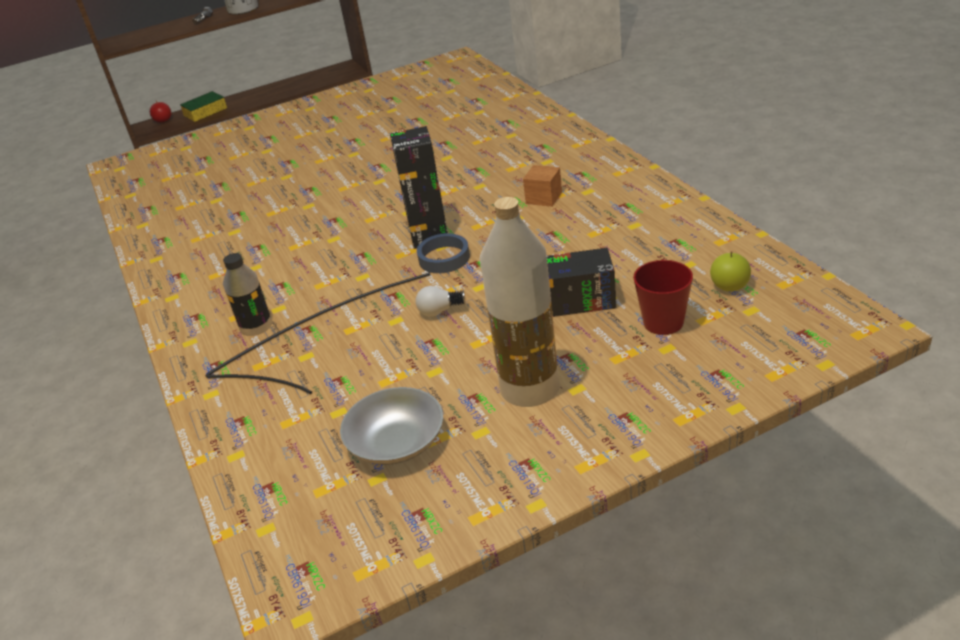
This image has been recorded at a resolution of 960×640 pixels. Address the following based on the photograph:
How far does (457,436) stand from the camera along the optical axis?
127.4 centimetres

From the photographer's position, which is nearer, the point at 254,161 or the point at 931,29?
the point at 254,161

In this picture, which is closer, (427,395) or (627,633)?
(427,395)

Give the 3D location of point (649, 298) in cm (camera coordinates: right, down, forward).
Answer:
(25.0, -3.2, 134.5)

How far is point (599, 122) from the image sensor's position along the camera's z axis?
138.59 inches

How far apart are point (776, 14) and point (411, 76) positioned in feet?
8.201

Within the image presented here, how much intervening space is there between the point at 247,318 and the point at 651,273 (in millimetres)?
660

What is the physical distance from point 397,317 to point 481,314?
0.465 ft

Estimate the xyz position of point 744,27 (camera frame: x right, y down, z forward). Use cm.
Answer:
(118.7, -131.3, 408.8)

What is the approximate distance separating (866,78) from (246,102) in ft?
7.713

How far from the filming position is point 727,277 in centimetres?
142.1

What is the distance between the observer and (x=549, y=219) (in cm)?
170.0

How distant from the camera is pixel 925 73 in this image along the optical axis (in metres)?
3.494

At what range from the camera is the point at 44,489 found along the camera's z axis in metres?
2.289

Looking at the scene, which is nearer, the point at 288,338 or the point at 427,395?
the point at 427,395

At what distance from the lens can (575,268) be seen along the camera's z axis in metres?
1.430

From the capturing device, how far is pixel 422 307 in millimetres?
1478
